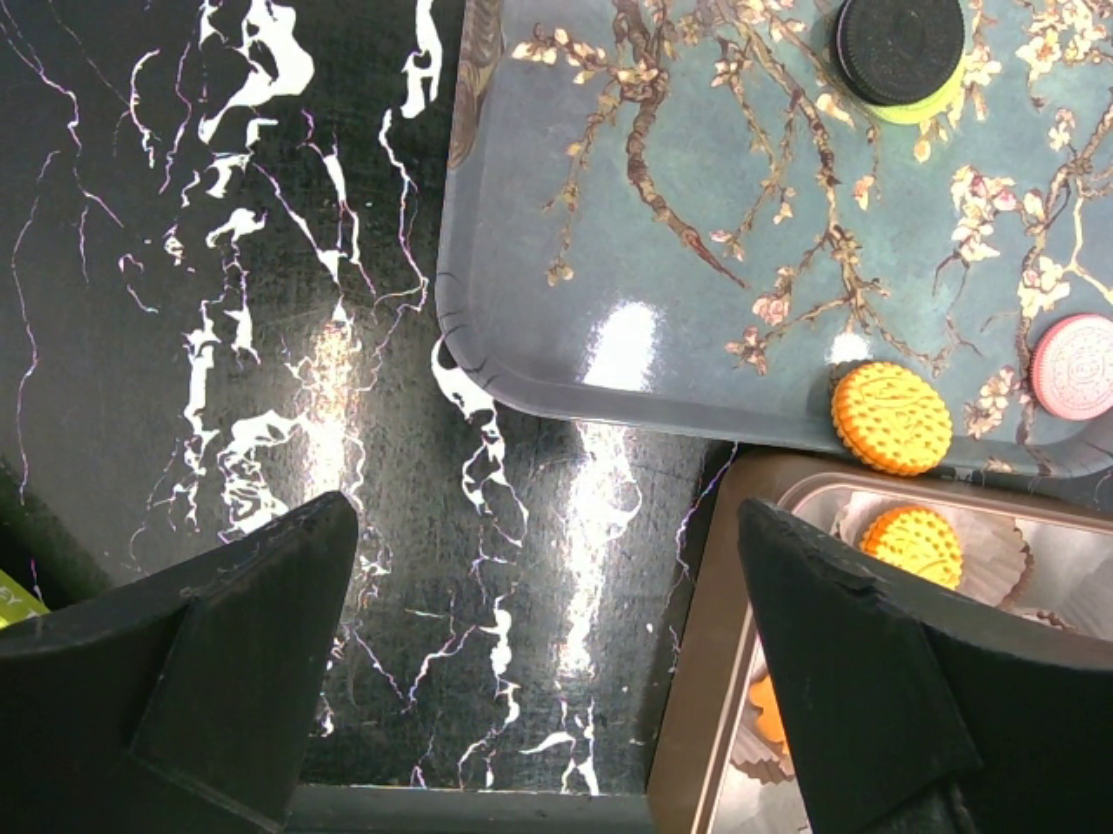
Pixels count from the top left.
(1) To put the round orange cookie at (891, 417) at the image centre by sliding the object itself, should it move left or right?
Solution: left
(2) To put the round orange cookie at the image centre by sliding the object itself, should it move right or left?
Solution: left
